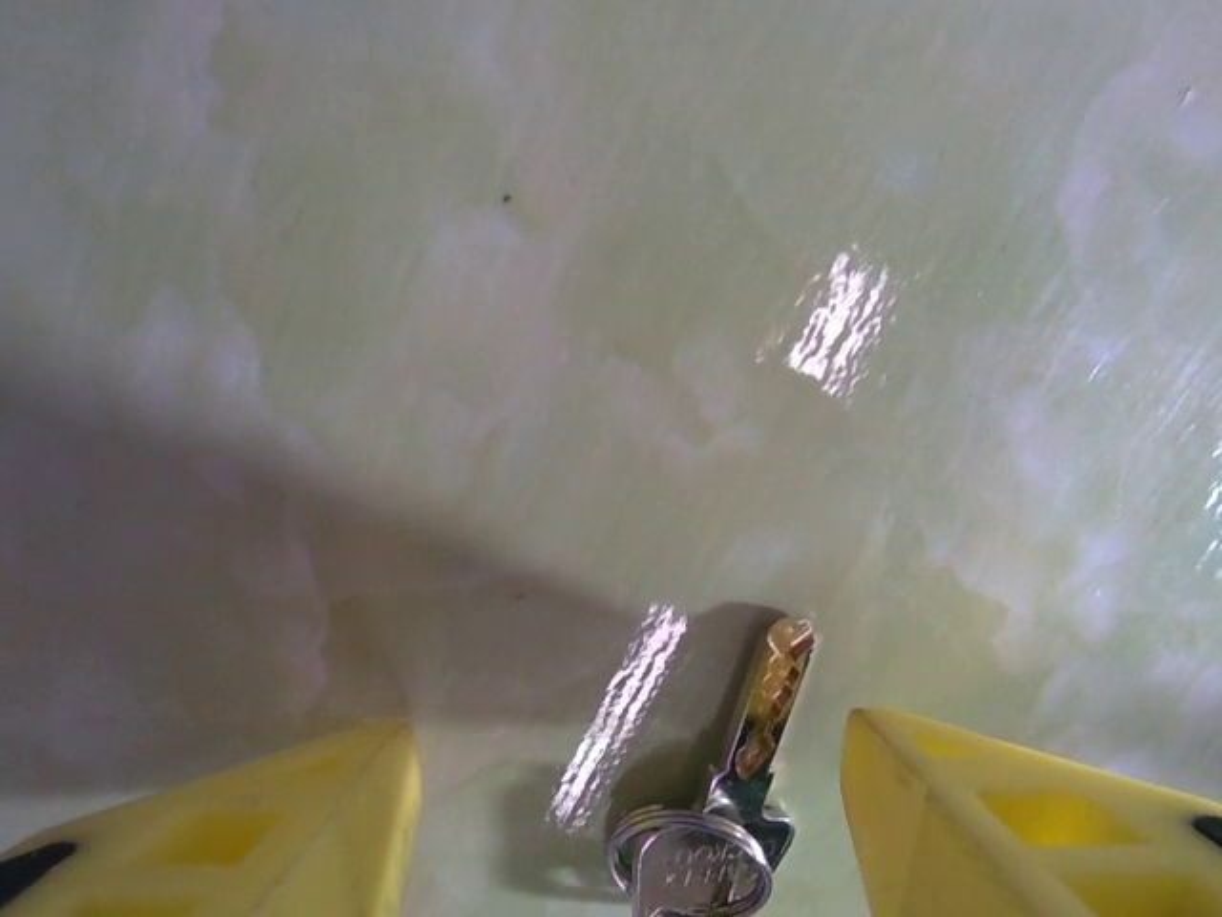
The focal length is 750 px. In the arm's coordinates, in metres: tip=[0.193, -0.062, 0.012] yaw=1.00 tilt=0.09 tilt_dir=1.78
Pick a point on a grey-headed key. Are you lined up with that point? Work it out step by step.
Grey-headed key: at (739, 782)
Where the gripper would land: (626, 718)
Error right in the picture ≈ 0.015 m
Error up in the picture ≈ -0.009 m
Picture right, in the arm's axes = (cos(yaw), sin(yaw)) = (cos(1.00), sin(1.00)) = (0.540, 0.841)
Picture up, in the arm's axes = (-sin(yaw), cos(yaw)) = (-0.841, 0.540)
Move = error right × picture right + error up × picture up = 0.015 × (0.540, 0.841) + (-0.009) × (-0.841, 0.540) = (0.016, 0.008) m
Target = tip + move = (0.193, -0.062) + (0.016, 0.008) = (0.209, -0.054) m
Length of the move = √(0.016² + 0.008²) = 0.018 m
Lined up (within 0.02 m)? 0.018 < 0.02, so yes
